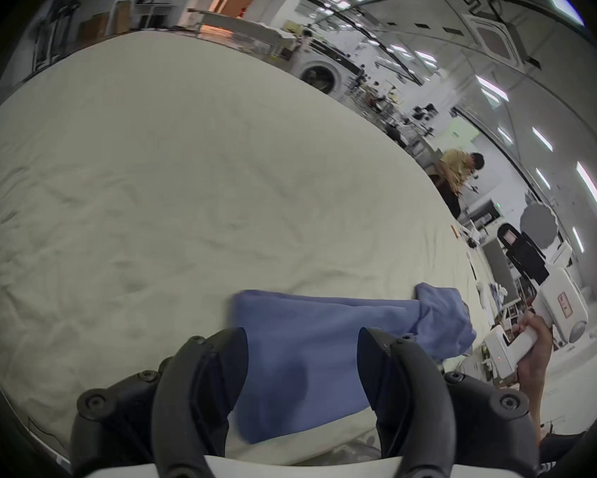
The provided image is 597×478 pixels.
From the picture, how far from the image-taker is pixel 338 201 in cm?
30.6

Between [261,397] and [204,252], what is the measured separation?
0.405ft

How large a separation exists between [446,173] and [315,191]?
97.21 inches

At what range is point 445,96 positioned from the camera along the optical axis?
4282 mm

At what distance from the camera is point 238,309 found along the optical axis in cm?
14.2

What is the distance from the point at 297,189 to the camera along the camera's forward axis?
10.37 inches

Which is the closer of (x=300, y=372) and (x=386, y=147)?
(x=300, y=372)

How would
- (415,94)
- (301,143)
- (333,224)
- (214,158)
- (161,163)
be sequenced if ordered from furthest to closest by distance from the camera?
1. (415,94)
2. (301,143)
3. (333,224)
4. (214,158)
5. (161,163)

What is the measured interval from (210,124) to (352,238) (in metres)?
0.262

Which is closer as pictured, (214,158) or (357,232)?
(214,158)

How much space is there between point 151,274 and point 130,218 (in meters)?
0.054

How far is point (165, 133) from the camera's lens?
0.615 ft

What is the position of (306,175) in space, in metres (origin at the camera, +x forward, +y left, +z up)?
(0.293, -0.012, 0.097)

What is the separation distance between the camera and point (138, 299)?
106 mm

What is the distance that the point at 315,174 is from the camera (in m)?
0.310

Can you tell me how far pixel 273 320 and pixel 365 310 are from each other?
0.341 feet

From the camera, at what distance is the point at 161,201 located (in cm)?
15.1

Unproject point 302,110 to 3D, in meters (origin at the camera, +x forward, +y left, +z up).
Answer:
(0.452, -0.009, 0.335)

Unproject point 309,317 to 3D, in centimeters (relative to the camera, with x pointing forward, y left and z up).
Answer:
(16.3, -0.9, -6.8)

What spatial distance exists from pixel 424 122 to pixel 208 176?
5430mm

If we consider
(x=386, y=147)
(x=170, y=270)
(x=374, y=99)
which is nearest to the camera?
(x=170, y=270)

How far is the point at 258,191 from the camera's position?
22.3 centimetres

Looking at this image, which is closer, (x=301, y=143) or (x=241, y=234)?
(x=241, y=234)
